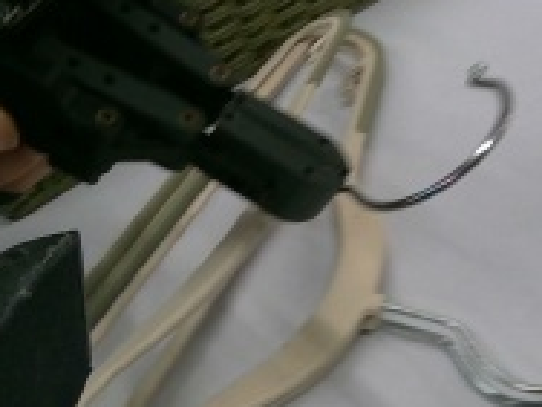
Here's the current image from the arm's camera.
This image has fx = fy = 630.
Check whether the distance from the camera to pixel [315, 134] exceeds 0.4 metres. True or false?
Answer:
false
Pixel [246, 41] is how far from the camera? Measure in meters.
Answer:
0.396 metres
Give me the range from the camera to pixel [419, 258]. Measure in meters.
Answer:
0.259 metres
Need to know the nearer one: pixel [332, 321] or pixel [353, 119].
Answer:
pixel [332, 321]
Looking at this photo, is pixel [96, 15] or pixel [356, 402] farther from where the picture was taken?
Answer:
pixel [356, 402]
